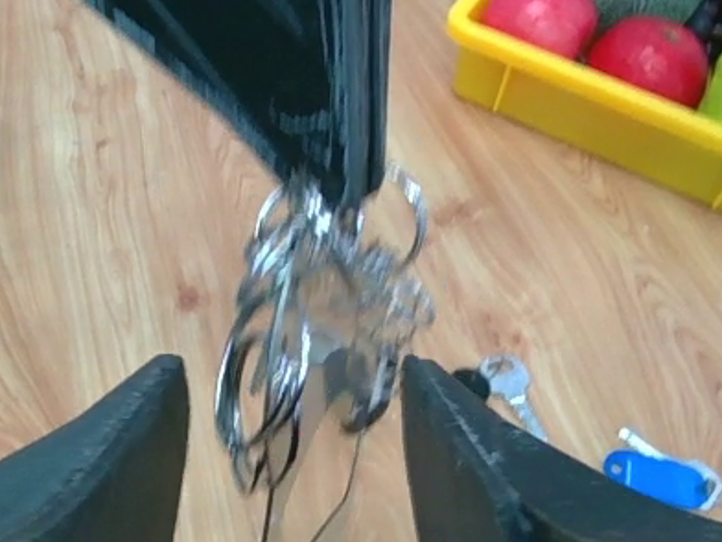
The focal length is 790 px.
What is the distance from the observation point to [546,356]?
16.82 inches

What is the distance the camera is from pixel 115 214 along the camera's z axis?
17.65 inches

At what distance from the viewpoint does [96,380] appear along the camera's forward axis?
382mm

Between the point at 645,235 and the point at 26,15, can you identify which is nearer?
the point at 645,235

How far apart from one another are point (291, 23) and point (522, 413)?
0.30 metres

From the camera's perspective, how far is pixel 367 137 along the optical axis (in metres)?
0.15

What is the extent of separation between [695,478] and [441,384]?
31.1 cm

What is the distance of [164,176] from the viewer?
1.550 ft

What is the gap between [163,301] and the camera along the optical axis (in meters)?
0.42

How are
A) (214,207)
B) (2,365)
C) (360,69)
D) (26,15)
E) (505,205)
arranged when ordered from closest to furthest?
(360,69), (2,365), (214,207), (505,205), (26,15)

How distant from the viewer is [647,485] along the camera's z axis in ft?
1.25

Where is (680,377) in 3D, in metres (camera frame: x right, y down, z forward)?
(0.169, 0.056, 0.431)

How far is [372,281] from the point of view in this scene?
154 millimetres

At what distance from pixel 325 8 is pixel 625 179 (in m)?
0.42

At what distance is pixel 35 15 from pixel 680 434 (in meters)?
0.50

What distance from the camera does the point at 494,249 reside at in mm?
470

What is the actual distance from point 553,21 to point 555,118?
0.198 ft

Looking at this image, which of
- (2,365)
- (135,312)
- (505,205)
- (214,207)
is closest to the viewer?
(2,365)

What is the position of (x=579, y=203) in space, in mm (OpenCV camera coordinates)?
(134, -42, 502)

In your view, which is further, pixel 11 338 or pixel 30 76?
pixel 30 76

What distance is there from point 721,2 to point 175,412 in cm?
57.9

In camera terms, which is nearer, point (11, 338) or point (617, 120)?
point (11, 338)

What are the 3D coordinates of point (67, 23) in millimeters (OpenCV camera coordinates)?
(-210, -177, 551)
